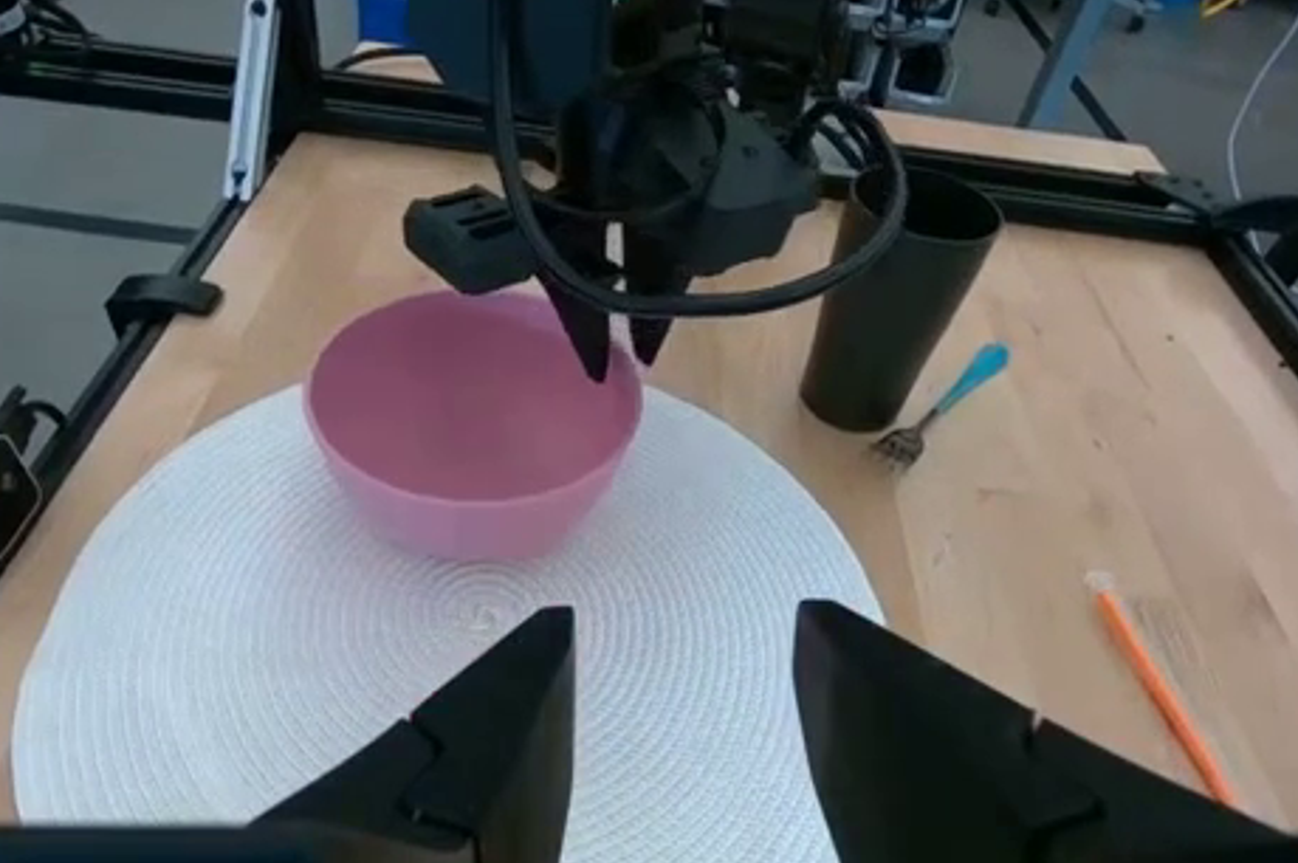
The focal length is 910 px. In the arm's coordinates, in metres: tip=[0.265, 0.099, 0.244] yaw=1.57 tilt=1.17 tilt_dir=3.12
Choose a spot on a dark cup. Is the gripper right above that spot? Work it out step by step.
Dark cup: pixel (887, 311)
Spot straight below the gripper: below the image
Gap right in the image ≈ 0.146 m
Gap up in the image ≈ 0.325 m
Image right, in the arm's axes = (cos(yaw), sin(yaw)) = (cos(1.57), sin(1.57)) = (0.001, 1.000)
Image up, in the arm's axes = (-sin(yaw), cos(yaw)) = (-1.000, 0.001)
Move = gap right × image right + gap up × image up = 0.146 × (0.001, 1.000) + 0.325 × (-1.000, 0.001) = (-0.325, 0.146) m
Goal = tip + move = (0.265, 0.099) + (-0.325, 0.146) = (-0.060, 0.245) m
Distance to move = √((-0.325)² + 0.146²) = 0.356 m
Lined up (within 0.02 m)? 0.356 ≥ 0.02, so no
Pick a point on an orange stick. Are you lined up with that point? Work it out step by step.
Orange stick: pixel (1113, 613)
Spot straight below the gripper: below the image
Gap right in the image ≈ 0.255 m
Gap up in the image ≈ 0.207 m
Image right, in the arm's axes = (cos(yaw), sin(yaw)) = (cos(1.57), sin(1.57)) = (0.001, 1.000)
Image up, in the arm's axes = (-sin(yaw), cos(yaw)) = (-1.000, 0.001)
Move = gap right × image right + gap up × image up = 0.255 × (0.001, 1.000) + 0.207 × (-1.000, 0.001) = (-0.207, 0.255) m
Goal = tip + move = (0.265, 0.099) + (-0.207, 0.255) = (0.058, 0.354) m
Distance to move = √((-0.207)² + 0.255²) = 0.328 m
Lined up (within 0.02 m)? 0.328 ≥ 0.02, so no
